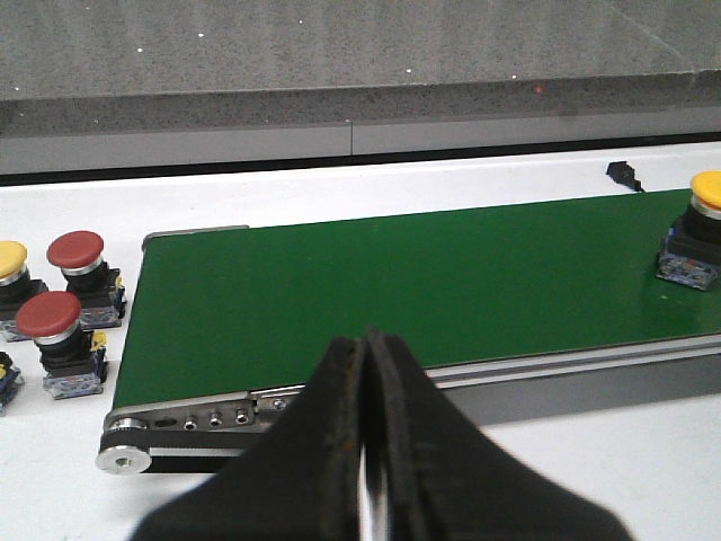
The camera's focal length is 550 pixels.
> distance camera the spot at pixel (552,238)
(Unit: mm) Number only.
425
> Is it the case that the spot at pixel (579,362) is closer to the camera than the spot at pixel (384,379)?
no
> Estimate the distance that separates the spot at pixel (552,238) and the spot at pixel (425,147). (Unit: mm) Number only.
243
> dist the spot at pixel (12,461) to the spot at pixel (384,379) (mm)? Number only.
361
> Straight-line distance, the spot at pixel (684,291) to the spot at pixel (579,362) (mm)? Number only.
100
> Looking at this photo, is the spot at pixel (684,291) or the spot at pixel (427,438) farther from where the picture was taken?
spot at pixel (684,291)
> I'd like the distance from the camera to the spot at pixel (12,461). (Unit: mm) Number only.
354
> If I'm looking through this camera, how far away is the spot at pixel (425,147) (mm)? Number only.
630
